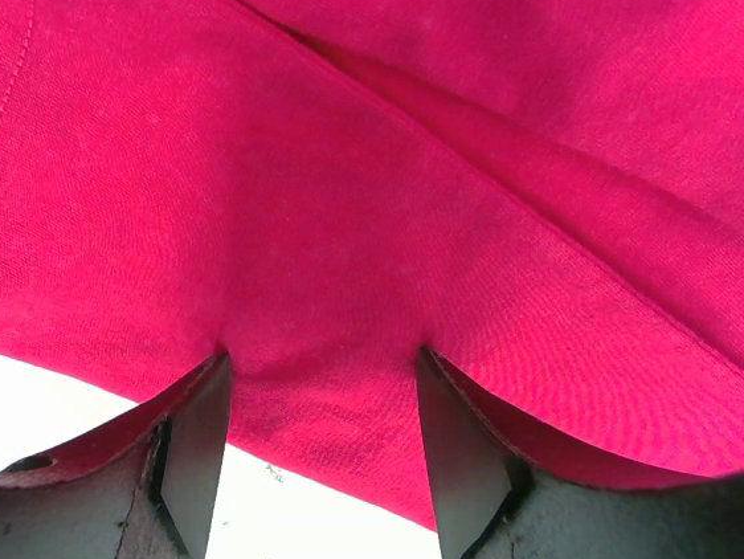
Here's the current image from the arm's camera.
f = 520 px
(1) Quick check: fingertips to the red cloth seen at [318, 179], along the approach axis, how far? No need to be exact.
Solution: 21 millimeters forward.
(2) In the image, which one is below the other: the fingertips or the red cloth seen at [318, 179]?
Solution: The fingertips.
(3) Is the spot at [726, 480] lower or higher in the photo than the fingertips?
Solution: Lower.
